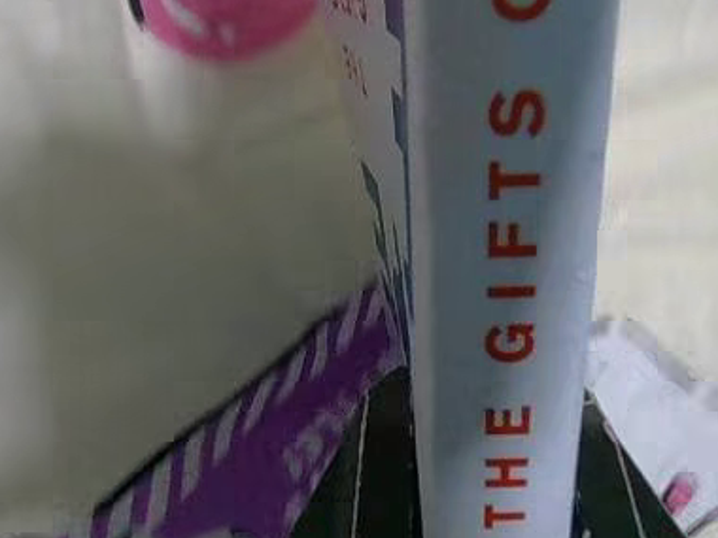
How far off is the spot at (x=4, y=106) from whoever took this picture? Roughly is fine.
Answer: It's 21 centimeters away.
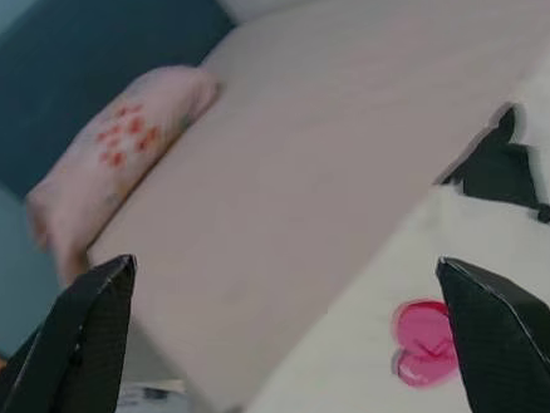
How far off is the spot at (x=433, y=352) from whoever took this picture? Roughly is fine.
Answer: It's 40 centimeters away.
